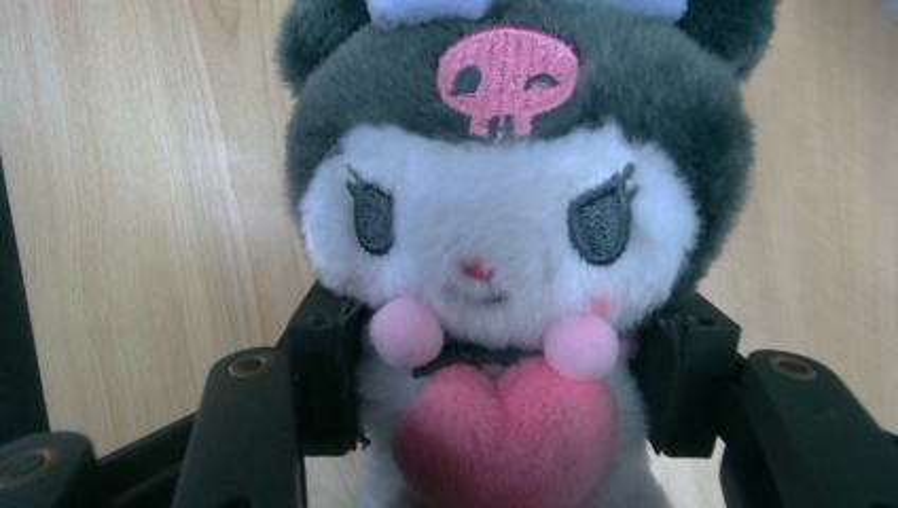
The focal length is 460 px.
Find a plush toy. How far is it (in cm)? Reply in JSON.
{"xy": [519, 138], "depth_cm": 6.5}
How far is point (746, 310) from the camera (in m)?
0.155
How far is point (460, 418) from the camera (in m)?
0.067
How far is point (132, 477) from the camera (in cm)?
6.0
